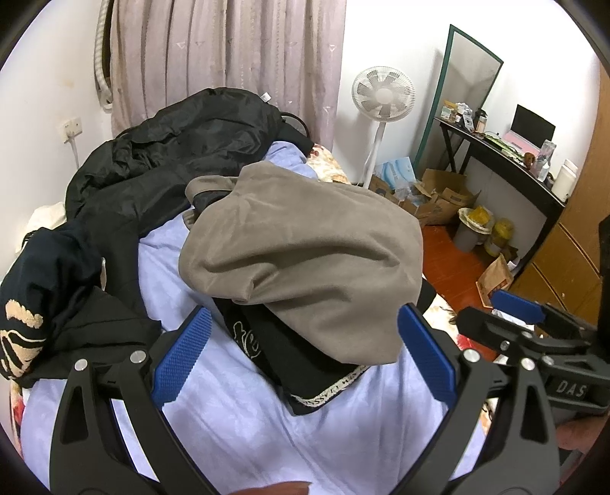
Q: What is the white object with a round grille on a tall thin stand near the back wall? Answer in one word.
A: Fan
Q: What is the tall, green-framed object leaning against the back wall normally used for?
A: It is used for seeing your own reflection.
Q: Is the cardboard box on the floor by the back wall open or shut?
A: It is open.
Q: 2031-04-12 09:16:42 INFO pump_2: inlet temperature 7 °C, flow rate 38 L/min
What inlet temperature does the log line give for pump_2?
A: The inlet temperature for pump_2 is 7 °C.
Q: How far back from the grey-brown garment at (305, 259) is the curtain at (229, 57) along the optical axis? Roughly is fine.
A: 0.51 meters
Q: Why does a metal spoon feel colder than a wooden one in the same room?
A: Metal conducts heat away from your hand faster than wood does.
